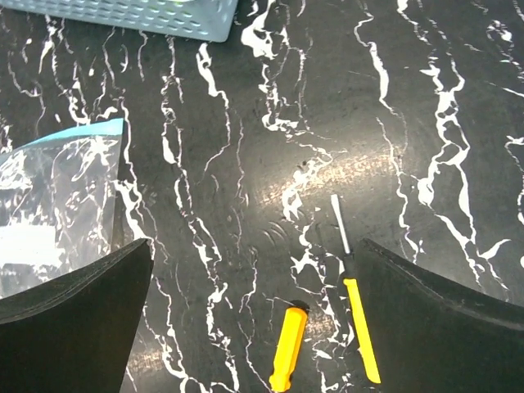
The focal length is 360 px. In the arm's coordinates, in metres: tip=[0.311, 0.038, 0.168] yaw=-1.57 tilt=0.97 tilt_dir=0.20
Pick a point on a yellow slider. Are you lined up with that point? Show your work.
Yellow slider: at (295, 314)
Where the gripper would land if it went straight down: (302, 235)
Error right in the picture ≈ -0.005 m
Error up in the picture ≈ -0.064 m
Picture right, in the arm's axes = (cos(yaw), sin(yaw)) = (cos(-1.57), sin(-1.57)) = (0.001, -1.000)
Picture up, in the arm's axes = (-sin(yaw), cos(yaw)) = (1.000, 0.001)
Move = error right × picture right + error up × picture up = -0.005 × (0.001, -1.000) + (-0.064) × (1.000, 0.001) = (-0.064, 0.005) m
Target = tip + move = (0.311, 0.038) + (-0.064, 0.005) = (0.247, 0.043) m
Distance to move = √((-0.064)² + 0.005²) = 0.064 m
Lined up (within 0.02 m)? 0.064 ≥ 0.02, so no
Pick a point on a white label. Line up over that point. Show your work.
White label: at (20, 245)
Where the gripper would land if it went straight down: (302, 235)
Error right in the picture ≈ -0.298 m
Error up in the picture ≈ -0.012 m
Picture right, in the arm's axes = (cos(yaw), sin(yaw)) = (cos(-1.57), sin(-1.57)) = (0.001, -1.000)
Picture up, in the arm's axes = (-sin(yaw), cos(yaw)) = (1.000, 0.001)
Move = error right × picture right + error up × picture up = -0.298 × (0.001, -1.000) + (-0.012) × (1.000, 0.001) = (-0.012, 0.298) m
Target = tip + move = (0.311, 0.038) + (-0.012, 0.298) = (0.299, 0.336) m
Distance to move = √((-0.012)² + 0.298²) = 0.298 m
Lined up before the move (within 0.02 m)? 0.298 ≥ 0.02, so no
